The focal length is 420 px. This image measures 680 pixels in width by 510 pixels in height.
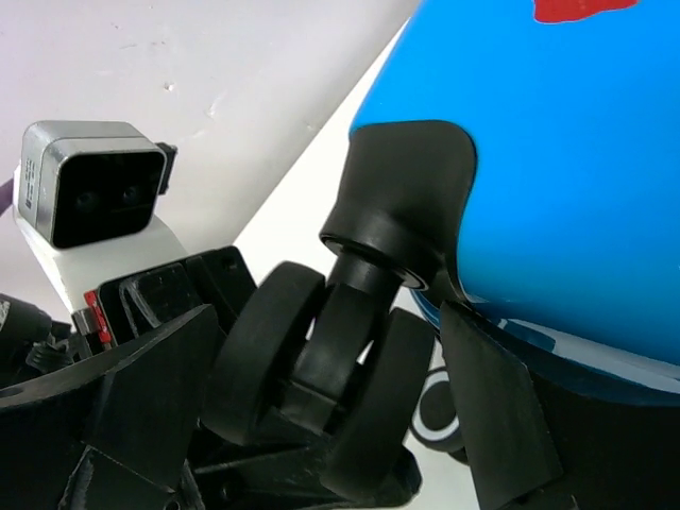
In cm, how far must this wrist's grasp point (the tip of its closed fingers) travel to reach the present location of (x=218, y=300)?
4.7

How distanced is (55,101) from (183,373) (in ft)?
1.720

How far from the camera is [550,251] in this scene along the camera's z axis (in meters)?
0.104

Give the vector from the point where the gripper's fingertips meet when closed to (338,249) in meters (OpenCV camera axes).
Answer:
(0.006, -0.023, 0.006)

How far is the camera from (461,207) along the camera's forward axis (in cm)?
11.8

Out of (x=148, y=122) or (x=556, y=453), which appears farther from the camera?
(x=148, y=122)

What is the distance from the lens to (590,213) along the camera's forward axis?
0.322ft

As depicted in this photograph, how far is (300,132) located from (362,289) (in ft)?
1.834

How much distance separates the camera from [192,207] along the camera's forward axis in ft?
2.074

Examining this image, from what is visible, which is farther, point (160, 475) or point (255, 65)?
point (255, 65)

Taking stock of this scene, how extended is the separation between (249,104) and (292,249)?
230 millimetres

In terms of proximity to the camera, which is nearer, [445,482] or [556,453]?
[556,453]

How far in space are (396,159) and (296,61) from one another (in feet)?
1.745

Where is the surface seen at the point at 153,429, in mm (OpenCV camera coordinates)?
(-44, 41, 100)

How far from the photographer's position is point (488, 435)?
0.102m

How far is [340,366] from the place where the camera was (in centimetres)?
11.4

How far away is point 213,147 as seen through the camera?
0.603 meters

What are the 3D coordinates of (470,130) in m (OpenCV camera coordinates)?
(0.039, -0.039, 0.122)

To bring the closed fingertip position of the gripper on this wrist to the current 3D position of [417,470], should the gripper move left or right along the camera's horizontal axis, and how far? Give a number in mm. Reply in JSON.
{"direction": "right", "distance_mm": 32}

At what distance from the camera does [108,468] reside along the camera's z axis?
0.082 metres

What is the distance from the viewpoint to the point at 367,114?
0.152 m

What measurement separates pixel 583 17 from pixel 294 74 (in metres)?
0.557

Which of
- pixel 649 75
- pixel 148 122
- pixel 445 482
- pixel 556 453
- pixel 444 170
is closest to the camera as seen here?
pixel 556 453

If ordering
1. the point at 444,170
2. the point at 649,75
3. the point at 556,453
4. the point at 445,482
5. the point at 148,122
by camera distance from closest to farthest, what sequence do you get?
the point at 556,453, the point at 649,75, the point at 444,170, the point at 445,482, the point at 148,122

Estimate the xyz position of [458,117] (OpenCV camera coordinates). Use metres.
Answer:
(0.037, -0.043, 0.125)

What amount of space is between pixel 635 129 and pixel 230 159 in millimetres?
589

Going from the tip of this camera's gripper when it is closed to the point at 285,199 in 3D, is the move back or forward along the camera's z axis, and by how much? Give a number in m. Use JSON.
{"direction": "forward", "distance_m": 0.461}
